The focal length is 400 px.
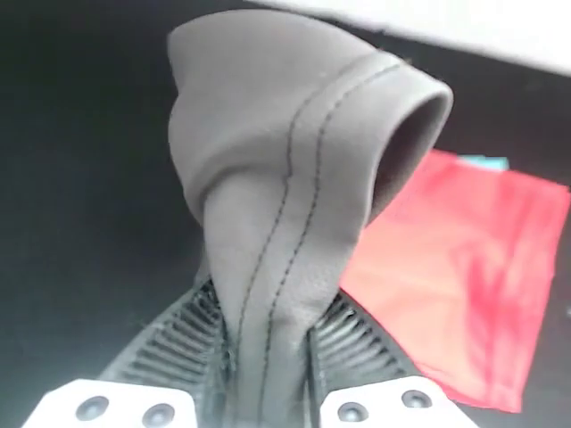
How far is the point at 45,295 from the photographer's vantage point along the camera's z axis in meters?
0.274

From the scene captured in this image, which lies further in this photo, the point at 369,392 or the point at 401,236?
the point at 401,236

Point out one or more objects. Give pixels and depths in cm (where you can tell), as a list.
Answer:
- red shirt (455,259): 31.4 cm
- grey shirt (294,134)

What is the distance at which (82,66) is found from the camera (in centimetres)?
30.7

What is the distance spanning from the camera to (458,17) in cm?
37.3

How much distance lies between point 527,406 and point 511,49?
31.6 centimetres

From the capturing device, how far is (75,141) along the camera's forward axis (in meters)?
0.297

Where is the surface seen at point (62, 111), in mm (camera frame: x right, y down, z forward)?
(-175, -76, 299)

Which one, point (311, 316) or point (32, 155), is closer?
point (311, 316)

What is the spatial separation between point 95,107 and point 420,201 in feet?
0.855

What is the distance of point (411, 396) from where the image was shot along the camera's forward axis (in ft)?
0.308

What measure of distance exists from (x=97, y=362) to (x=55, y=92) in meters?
0.198

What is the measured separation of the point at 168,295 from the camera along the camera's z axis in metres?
0.287

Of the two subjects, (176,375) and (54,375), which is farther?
(54,375)

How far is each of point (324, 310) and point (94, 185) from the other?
0.772 ft

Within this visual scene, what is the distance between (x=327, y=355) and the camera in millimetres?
109

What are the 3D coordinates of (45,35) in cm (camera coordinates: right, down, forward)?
(-19.2, -13.6, 30.6)

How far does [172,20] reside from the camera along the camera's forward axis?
32.8 centimetres
